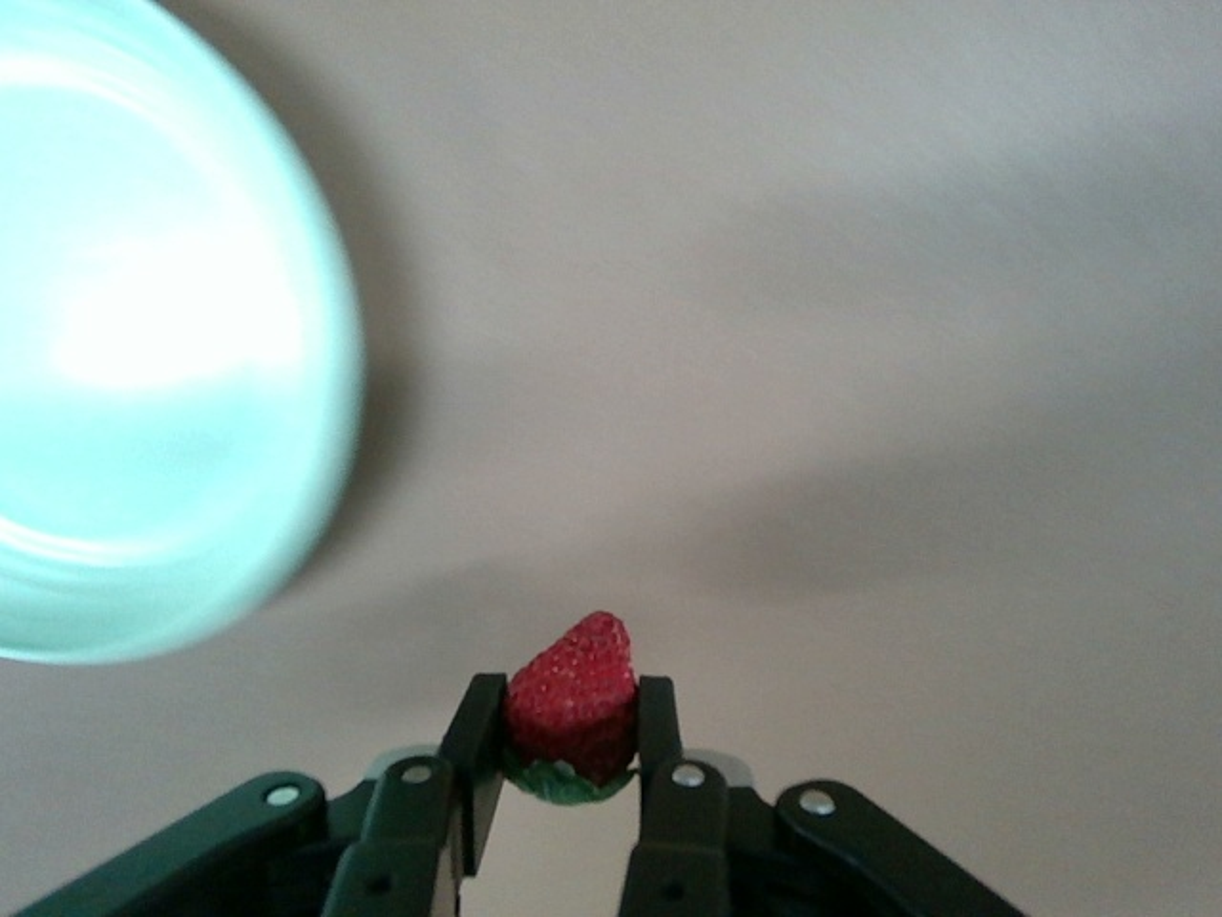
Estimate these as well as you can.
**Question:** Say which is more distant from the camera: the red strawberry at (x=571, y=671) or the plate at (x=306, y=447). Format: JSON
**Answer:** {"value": "plate"}

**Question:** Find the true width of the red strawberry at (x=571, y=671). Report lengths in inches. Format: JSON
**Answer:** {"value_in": 1}

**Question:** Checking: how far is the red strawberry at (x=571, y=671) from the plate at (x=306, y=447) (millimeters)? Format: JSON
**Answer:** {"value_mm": 113}

